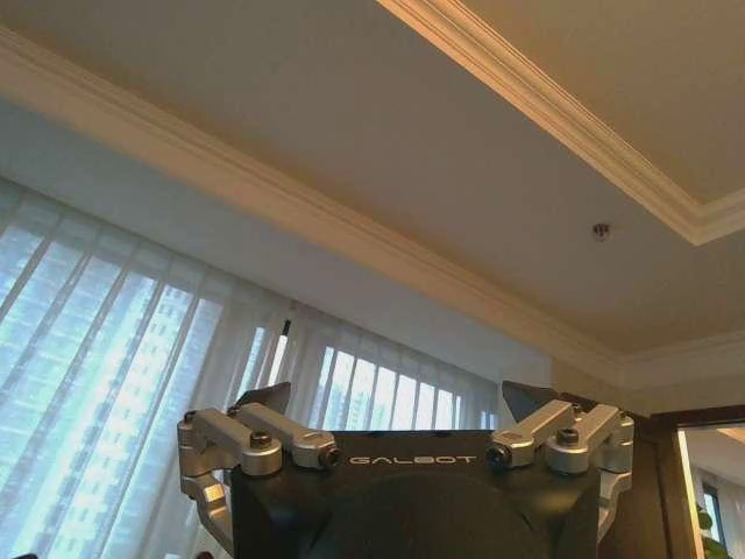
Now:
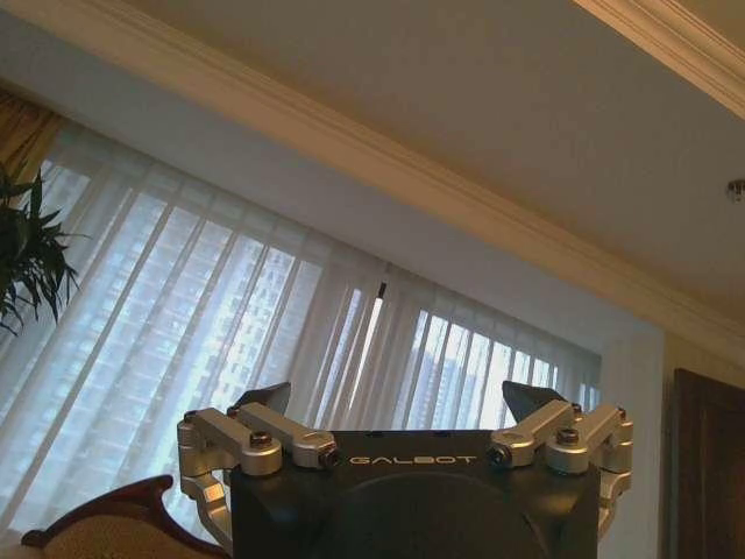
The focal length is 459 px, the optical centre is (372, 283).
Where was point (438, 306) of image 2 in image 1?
[343, 342]
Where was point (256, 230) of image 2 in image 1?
[150, 268]
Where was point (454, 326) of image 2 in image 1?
[360, 361]
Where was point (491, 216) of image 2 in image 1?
[392, 253]
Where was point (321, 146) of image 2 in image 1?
[220, 182]
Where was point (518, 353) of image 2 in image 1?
[422, 384]
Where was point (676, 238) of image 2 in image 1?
[556, 273]
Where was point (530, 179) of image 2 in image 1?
[426, 219]
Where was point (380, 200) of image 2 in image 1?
[281, 238]
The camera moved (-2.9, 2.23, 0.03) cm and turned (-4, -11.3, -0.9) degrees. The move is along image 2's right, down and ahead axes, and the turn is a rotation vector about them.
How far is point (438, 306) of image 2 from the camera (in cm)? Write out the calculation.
In image 1: (343, 342)
Lens distortion: small
With the camera's turn undone = (343, 342) rotated by (4, 11.3, 0.9) degrees = (433, 310)
Shift in x = 433 - 438 = -5 px, too small to triangulate
Depth by eye: about 308.1 cm
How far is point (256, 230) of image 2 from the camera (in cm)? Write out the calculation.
In image 1: (150, 268)
Lens distortion: small
With the camera's turn undone = (150, 268) rotated by (4, 11.3, 0.9) degrees = (253, 235)
Shift in y = 235 - 230 = 5 px, too small to triangulate
Depth by eye: about 270.8 cm
